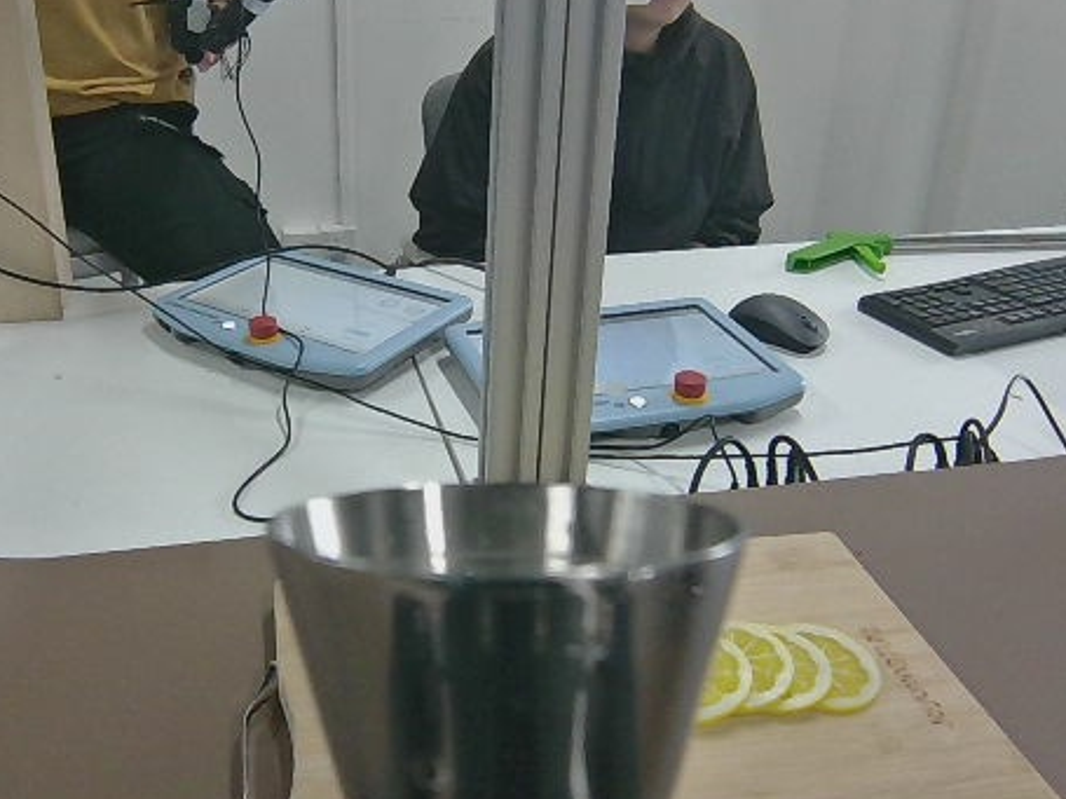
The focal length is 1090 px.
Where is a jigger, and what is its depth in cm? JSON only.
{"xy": [514, 755], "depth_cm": 23.4}
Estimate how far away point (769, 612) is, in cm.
57.7
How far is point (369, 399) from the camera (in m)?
1.048
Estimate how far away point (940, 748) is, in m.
0.492
